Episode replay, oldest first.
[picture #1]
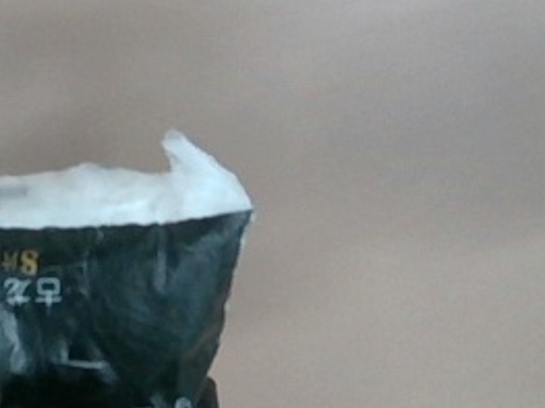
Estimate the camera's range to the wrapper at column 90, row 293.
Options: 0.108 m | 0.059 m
0.108 m
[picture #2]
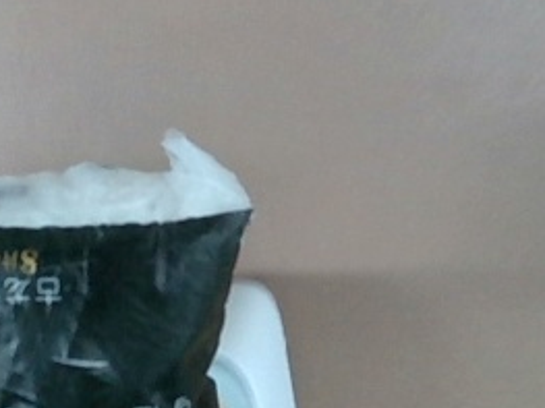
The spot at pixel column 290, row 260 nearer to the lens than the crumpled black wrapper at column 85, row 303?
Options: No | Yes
No
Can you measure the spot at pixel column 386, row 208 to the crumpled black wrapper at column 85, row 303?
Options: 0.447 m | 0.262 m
0.262 m
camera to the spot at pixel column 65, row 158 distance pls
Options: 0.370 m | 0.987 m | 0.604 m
0.370 m
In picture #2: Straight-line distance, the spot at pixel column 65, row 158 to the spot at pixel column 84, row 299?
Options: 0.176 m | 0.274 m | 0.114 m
0.274 m
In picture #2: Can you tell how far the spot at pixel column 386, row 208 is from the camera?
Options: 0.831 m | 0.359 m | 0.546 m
0.359 m
